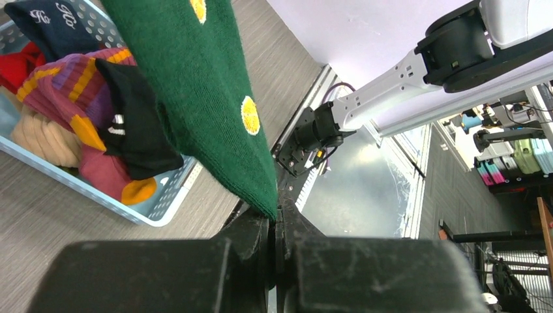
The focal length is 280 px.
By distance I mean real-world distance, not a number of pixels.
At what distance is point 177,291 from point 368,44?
0.850 m

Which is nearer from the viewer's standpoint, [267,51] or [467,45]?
[467,45]

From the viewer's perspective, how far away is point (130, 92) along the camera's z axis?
34.2 cm

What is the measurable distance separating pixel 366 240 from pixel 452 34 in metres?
0.429

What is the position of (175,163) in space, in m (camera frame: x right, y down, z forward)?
(-0.155, 0.009, 0.430)

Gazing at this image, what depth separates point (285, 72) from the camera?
0.734m

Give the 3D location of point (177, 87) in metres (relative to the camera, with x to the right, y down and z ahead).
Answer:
(-0.032, -0.023, 0.090)

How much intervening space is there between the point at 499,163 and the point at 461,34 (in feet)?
15.669

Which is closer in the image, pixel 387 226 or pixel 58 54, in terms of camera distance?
pixel 58 54

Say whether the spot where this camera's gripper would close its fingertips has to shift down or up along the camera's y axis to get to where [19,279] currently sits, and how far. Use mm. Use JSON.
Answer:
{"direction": "down", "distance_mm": 122}

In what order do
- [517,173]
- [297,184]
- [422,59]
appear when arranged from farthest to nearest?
[517,173] → [297,184] → [422,59]

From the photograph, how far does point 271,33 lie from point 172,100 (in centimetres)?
72.2

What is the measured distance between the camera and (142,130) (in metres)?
0.377

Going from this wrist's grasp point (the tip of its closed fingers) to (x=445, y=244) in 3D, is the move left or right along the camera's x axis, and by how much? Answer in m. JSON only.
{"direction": "right", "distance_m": 0.024}

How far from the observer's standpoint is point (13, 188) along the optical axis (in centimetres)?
34.0

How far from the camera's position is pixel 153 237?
0.425m

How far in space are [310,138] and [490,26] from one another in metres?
0.374

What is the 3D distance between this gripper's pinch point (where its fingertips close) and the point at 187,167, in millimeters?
311

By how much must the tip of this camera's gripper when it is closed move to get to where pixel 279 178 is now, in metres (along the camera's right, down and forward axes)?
(0.009, 0.026, 0.463)

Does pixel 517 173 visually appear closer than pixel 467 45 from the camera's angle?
No

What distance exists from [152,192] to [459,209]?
380.9cm

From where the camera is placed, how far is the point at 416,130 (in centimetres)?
114.6

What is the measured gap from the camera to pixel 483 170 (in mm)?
4186

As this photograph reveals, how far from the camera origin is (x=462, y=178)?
3670 millimetres

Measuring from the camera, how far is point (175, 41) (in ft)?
0.292

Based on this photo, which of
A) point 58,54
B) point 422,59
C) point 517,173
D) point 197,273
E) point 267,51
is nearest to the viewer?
point 197,273

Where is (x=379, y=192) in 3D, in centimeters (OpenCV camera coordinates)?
(31.3, 10.4, 85.2)
